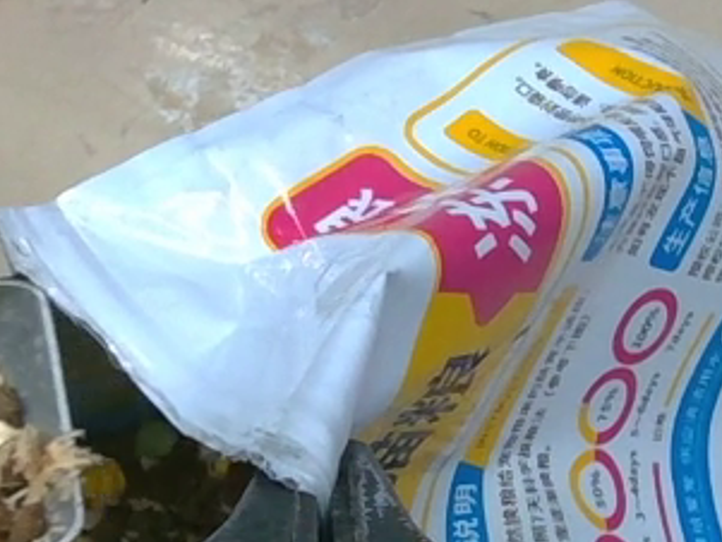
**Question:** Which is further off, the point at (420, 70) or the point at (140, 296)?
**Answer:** the point at (420, 70)

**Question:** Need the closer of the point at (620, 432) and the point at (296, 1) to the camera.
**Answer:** the point at (620, 432)

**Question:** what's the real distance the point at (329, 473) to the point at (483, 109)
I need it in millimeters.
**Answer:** 114 mm

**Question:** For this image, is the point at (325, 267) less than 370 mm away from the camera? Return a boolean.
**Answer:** true

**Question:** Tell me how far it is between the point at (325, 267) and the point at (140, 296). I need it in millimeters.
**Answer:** 34 mm

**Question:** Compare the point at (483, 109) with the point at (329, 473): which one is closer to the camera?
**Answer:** the point at (329, 473)

